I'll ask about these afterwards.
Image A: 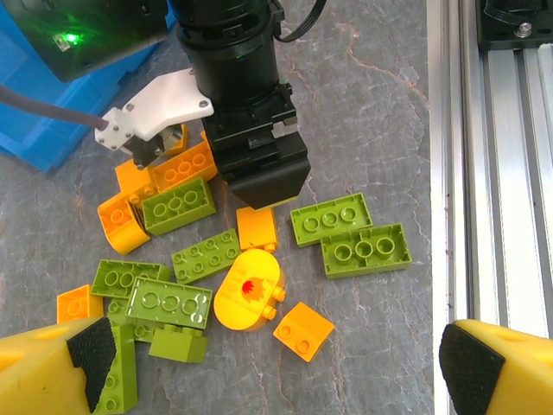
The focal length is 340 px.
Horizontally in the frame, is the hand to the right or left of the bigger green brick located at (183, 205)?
Right.
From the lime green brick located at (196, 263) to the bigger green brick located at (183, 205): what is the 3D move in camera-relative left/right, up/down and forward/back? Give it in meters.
Left by 0.016 m, then up by 0.051 m, then forward by 0.019 m.
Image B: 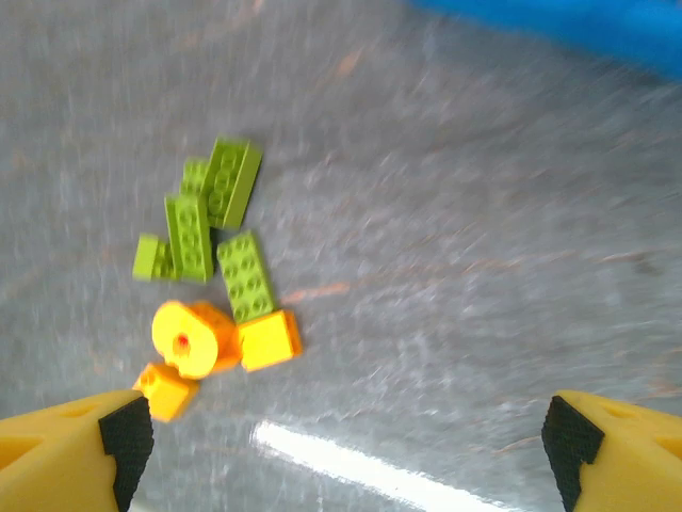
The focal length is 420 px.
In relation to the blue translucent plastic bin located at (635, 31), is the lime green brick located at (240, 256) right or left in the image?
Left.
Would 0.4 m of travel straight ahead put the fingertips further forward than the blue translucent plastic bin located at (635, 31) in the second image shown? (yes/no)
Yes.
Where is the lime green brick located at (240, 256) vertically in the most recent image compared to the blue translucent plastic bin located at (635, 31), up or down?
Down.
